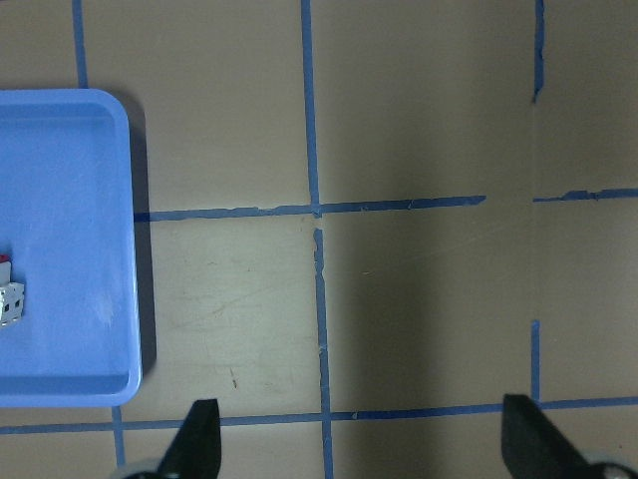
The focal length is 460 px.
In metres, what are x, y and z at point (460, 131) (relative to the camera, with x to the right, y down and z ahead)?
(0.148, -0.118, 0.493)

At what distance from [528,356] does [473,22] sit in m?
0.369

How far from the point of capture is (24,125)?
0.490 m

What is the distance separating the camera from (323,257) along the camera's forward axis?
1.669 ft

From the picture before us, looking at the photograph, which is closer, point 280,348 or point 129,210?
point 129,210

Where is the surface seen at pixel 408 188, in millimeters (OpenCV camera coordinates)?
(94, -58, 500)

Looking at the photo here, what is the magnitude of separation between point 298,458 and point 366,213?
294mm

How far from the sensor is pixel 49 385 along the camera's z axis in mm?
510

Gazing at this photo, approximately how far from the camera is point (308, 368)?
52.3 centimetres

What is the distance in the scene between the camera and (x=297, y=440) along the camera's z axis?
0.533 m

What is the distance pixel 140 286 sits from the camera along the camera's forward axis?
0.511 meters

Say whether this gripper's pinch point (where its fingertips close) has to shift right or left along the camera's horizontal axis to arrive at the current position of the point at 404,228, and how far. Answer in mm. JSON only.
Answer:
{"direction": "right", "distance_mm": 78}

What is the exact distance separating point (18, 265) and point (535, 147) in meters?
0.578

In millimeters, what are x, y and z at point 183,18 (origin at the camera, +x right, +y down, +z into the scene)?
(-143, -232, 480)

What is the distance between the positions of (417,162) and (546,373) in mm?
282

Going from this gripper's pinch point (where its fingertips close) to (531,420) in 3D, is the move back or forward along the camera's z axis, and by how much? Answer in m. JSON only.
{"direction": "back", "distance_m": 0.034}

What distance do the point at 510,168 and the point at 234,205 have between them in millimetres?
301

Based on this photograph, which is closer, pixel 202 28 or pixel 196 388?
pixel 202 28

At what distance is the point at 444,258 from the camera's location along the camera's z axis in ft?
1.670

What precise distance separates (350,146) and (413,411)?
1.009ft

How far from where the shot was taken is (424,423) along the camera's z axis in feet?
1.742

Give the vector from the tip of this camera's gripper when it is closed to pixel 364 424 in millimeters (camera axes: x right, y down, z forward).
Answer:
(37, 153, 371)

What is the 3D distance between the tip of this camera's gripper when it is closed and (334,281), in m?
0.352

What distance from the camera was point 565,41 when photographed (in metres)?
0.483
